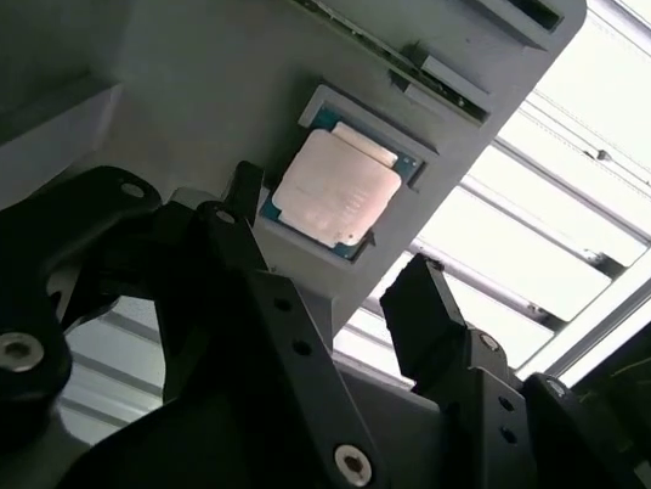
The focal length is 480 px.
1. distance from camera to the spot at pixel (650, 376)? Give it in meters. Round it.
About 1.35 m.
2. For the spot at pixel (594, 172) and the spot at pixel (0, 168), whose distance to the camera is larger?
I think the spot at pixel (594, 172).
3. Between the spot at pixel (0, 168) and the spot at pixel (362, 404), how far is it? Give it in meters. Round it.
My estimate is 0.11 m.
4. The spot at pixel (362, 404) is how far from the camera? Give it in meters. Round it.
The depth is 0.08 m.
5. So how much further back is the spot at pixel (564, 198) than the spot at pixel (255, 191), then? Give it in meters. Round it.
Around 0.09 m, I think.
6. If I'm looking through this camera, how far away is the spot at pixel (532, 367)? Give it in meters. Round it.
Approximately 0.27 m.
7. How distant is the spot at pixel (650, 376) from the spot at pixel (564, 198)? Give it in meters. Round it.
roughly 1.43 m
